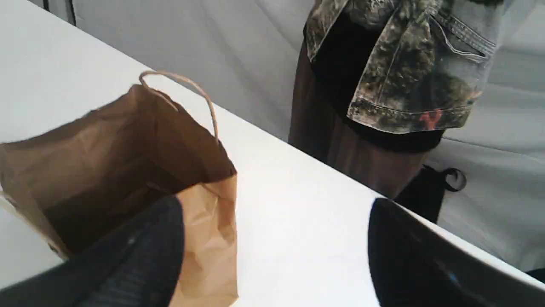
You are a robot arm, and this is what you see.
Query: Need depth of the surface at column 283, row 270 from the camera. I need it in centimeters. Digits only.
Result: 58.8
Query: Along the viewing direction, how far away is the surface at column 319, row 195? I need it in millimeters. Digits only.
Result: 694
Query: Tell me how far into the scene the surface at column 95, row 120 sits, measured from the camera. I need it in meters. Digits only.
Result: 0.457
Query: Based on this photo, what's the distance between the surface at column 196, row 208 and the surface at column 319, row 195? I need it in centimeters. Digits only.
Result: 34.8
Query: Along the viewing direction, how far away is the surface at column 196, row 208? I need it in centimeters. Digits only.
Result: 38.5
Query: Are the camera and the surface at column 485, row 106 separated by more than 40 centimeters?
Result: yes
